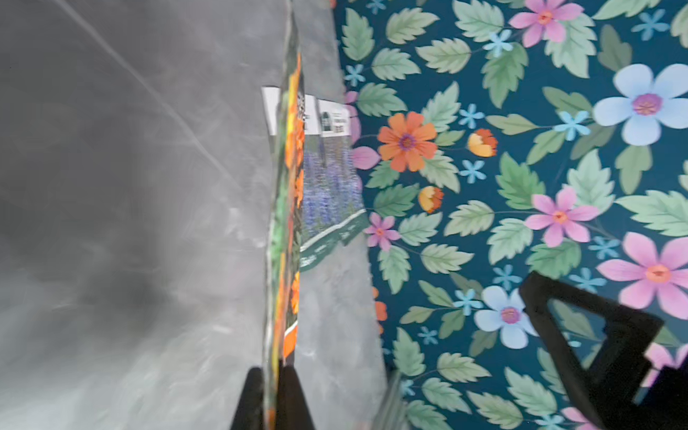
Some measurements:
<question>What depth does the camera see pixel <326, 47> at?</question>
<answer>18.1 inches.</answer>
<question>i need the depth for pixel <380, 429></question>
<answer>21.4 inches.</answer>
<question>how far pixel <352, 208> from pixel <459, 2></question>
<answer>12.3 inches.</answer>
